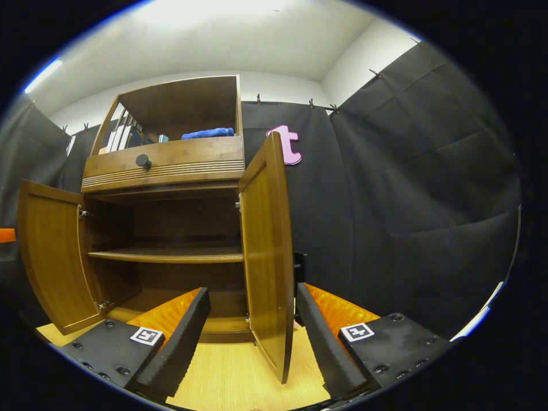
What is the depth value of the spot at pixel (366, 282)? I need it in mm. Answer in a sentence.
Along the camera's viewing axis, the spot at pixel (366, 282) is 913 mm out.

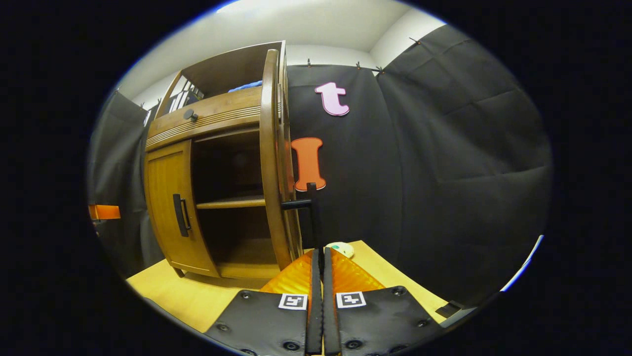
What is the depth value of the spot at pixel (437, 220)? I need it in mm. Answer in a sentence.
Along the camera's viewing axis, the spot at pixel (437, 220) is 655 mm out.

